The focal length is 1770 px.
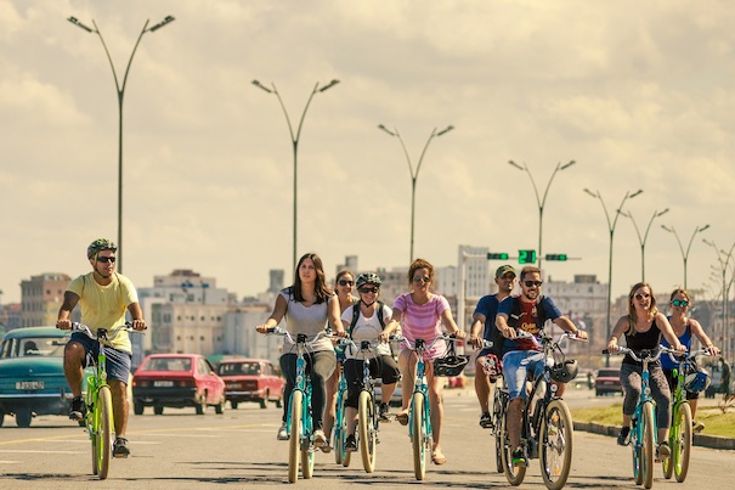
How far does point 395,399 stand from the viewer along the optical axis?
44738 millimetres

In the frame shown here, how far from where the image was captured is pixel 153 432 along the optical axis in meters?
26.4

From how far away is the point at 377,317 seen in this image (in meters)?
15.8

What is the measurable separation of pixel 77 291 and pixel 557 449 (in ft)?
13.7

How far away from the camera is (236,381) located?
46317mm

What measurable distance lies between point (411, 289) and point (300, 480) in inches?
103

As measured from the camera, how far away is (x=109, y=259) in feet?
48.2

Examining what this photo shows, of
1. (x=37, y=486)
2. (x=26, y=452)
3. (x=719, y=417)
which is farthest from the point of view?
(x=719, y=417)

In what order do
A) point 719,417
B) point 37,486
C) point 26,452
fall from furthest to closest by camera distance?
point 719,417
point 26,452
point 37,486

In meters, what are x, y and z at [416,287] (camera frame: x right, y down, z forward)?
(0.44, 0.39, 16.19)

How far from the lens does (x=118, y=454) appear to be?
14868mm

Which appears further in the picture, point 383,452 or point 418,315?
point 383,452

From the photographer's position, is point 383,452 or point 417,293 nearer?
point 417,293

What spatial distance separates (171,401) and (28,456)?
21.1 m

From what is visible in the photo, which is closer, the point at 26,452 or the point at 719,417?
the point at 26,452

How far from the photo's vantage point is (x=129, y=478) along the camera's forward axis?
590 inches

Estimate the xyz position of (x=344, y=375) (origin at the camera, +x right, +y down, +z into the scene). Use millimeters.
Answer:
(-206, 1157, 15752)

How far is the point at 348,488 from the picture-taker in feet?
45.9

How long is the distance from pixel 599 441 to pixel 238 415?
15803mm

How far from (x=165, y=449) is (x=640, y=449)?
727 cm

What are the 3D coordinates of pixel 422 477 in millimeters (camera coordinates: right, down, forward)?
(465, 1977, 15104)

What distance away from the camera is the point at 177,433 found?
2570 centimetres

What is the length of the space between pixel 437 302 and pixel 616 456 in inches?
209
